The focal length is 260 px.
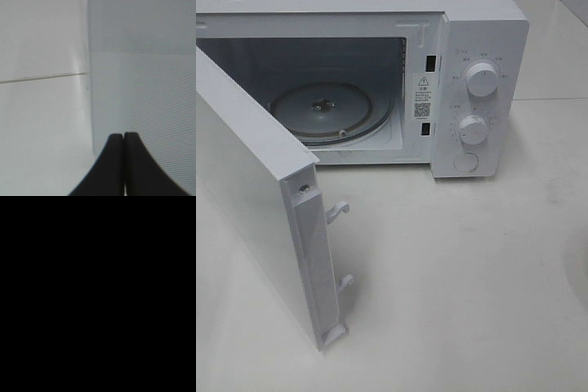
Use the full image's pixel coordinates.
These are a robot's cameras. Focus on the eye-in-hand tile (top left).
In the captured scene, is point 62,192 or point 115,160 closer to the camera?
point 115,160

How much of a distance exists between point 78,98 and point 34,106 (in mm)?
79

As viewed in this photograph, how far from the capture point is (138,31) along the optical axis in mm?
215

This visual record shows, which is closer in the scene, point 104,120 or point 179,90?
point 179,90

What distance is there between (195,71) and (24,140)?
0.304 meters

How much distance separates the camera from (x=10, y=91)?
52.9 centimetres

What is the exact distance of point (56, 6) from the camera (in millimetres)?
911

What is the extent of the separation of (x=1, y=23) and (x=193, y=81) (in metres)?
0.728

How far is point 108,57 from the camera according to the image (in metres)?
0.259

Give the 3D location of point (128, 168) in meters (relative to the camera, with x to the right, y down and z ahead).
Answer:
(0.011, 0.025, 0.092)

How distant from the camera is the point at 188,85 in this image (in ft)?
0.657

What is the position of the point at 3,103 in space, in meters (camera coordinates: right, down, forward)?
(-0.170, 0.009, 0.499)

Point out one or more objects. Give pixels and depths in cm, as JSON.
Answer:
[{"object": "door", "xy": [194, 105], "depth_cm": 20.4}]

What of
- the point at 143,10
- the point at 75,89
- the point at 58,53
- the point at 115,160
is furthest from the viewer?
the point at 58,53

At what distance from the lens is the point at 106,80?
278mm

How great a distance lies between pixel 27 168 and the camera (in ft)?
1.225

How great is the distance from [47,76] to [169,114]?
368 mm

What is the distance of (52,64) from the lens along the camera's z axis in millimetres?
587
